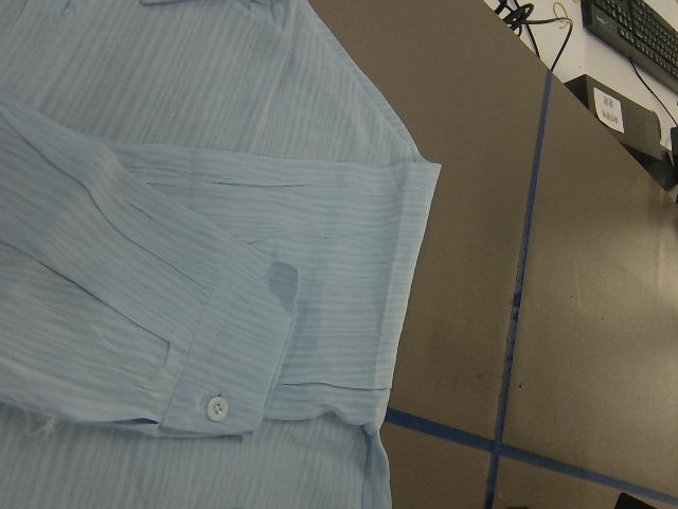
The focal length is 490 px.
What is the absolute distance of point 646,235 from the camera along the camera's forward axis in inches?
25.23

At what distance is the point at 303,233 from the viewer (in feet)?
1.05

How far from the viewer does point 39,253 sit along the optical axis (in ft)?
0.75

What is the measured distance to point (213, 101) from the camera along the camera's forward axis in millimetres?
296

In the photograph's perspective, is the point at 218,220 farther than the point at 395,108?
No

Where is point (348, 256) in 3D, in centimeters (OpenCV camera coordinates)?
(0.6, -0.1, 33.6)

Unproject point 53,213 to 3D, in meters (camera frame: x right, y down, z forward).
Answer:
(-0.137, -0.021, 0.235)

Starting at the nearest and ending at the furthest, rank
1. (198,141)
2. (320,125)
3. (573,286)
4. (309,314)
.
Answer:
(198,141) → (309,314) → (320,125) → (573,286)

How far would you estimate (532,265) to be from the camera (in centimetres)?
47.5

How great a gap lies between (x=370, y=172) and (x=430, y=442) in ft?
0.67

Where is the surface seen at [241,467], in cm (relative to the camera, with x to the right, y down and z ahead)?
(-5.5, 11.6, 27.3)

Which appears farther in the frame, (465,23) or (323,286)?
(465,23)

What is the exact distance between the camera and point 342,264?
33.3 cm

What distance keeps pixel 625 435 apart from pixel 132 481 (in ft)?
1.71

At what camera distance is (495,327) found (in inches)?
16.86

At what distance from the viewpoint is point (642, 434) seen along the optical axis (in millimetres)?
563

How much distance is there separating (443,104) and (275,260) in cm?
22.3

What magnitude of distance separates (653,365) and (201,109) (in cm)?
60.1

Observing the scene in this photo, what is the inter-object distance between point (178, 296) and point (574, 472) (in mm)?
417

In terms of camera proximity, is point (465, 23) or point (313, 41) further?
point (465, 23)

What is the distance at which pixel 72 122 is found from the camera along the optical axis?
24.7cm

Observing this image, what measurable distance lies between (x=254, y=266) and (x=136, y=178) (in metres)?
0.08

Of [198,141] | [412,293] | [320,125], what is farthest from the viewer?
[412,293]
